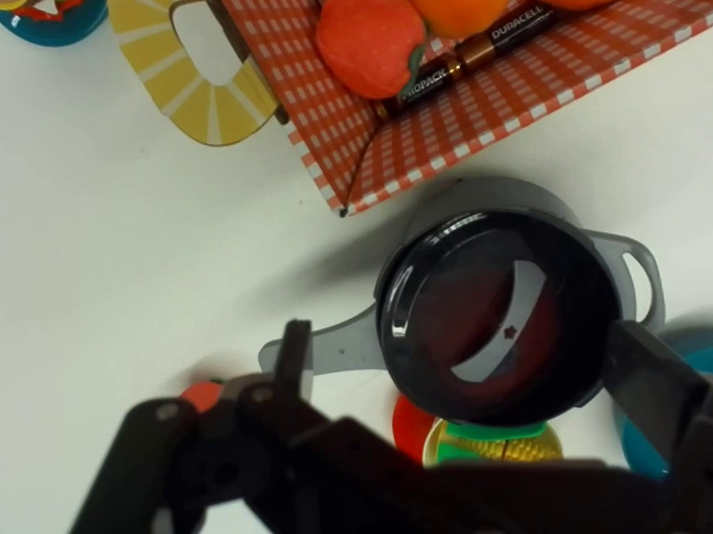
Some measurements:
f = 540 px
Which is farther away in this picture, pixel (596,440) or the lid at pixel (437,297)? I think pixel (596,440).
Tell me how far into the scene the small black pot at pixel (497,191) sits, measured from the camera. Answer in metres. 0.263 metres from the camera.
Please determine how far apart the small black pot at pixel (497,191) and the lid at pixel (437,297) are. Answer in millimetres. Around 59 millimetres, point to point.
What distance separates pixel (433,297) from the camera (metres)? Maybe 0.257 metres.
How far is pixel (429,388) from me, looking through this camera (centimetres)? Roughly 27.8 centimetres.
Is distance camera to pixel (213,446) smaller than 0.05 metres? No.
